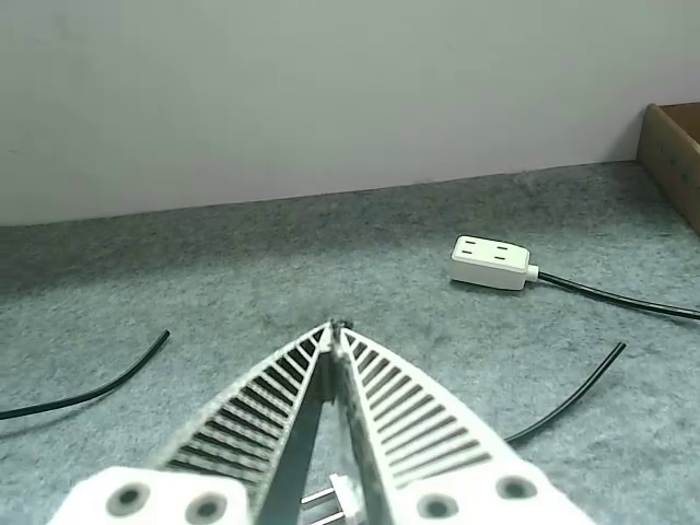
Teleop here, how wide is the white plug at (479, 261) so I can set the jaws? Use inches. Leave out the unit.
1.3
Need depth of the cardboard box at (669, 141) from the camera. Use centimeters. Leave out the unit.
38.5
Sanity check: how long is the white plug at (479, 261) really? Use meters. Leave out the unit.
0.056
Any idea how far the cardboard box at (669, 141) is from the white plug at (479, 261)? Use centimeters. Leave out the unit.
19.8
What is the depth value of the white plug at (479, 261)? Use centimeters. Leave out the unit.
32.5
